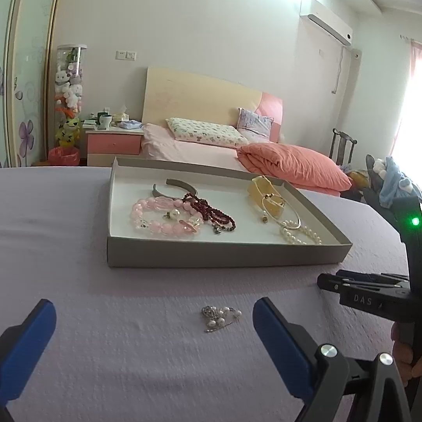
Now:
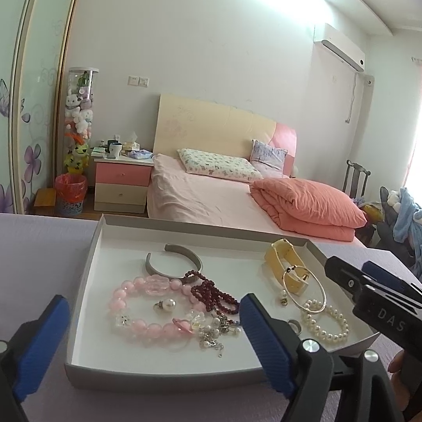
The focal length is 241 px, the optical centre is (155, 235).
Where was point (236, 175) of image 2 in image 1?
[223, 141]
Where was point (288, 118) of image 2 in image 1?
[274, 88]
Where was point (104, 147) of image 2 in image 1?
[94, 120]
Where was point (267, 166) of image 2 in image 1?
[254, 133]
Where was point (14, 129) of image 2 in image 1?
[9, 107]
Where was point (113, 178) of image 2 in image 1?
[105, 148]
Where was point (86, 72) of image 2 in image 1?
[74, 49]
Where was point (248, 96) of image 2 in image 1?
[234, 67]
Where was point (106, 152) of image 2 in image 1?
[96, 124]
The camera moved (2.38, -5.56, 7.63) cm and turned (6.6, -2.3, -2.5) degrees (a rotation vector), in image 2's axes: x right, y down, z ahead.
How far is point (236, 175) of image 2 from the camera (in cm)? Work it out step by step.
Match in image 1: (223, 141)
Lens distortion: too large to triangulate
Estimated depth ≈ 174.7 cm
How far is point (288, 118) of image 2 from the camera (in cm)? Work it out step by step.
Match in image 1: (274, 88)
Lens distortion: too large to triangulate
Estimated depth ≈ 203.8 cm
